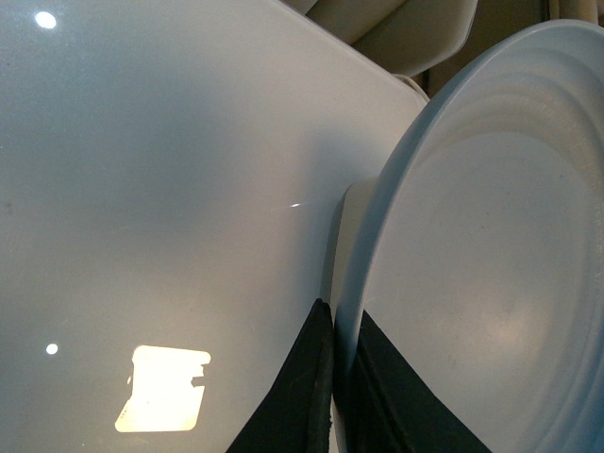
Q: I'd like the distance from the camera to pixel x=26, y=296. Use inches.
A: The distance between the lens and pixel x=26, y=296 is 12 inches.
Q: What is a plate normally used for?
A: Serving or holding food.
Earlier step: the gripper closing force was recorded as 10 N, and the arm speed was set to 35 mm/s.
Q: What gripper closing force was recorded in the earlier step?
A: The recorded gripper closing force was 10 N.
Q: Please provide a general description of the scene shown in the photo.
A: A dark gripper is at the rim of a pale, round dish, which is tilted above a smooth, light-coloured surface. Bright reflections of light appear on the surface, and part of a pale, rounded object is visible at the top of the view.
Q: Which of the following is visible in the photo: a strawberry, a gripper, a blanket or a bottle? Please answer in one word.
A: Gripper
